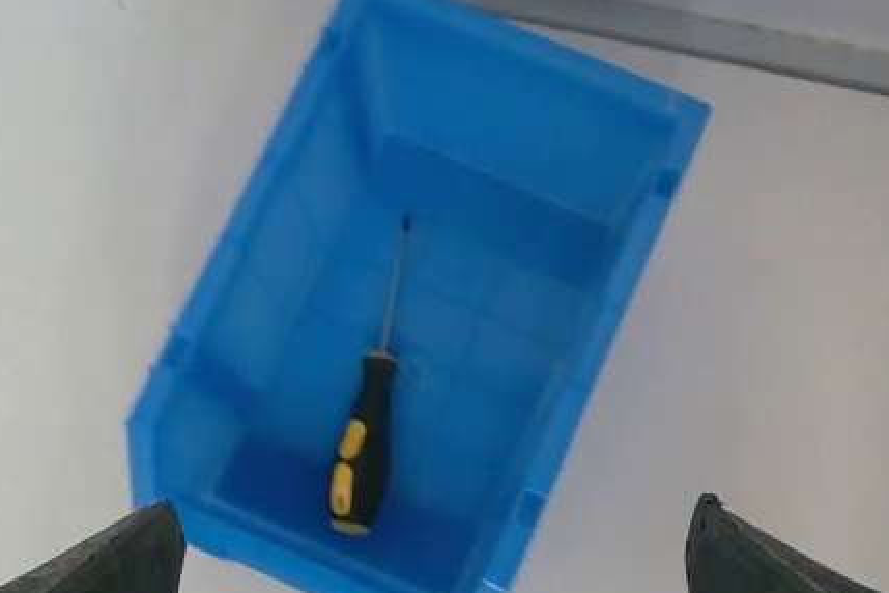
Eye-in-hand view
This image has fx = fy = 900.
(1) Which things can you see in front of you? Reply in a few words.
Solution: A screwdriver, a blue bin and gripper fingers
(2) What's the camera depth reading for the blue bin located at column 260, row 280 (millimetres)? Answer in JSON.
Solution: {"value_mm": 369}
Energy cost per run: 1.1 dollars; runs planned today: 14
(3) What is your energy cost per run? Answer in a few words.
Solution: 1.1 dollars
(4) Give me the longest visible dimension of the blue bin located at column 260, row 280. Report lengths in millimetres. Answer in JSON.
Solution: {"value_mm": 243}
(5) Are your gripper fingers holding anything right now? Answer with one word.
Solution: No
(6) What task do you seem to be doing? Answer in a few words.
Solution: Picking or placing a tool
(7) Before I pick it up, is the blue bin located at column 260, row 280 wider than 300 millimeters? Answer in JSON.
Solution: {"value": false}
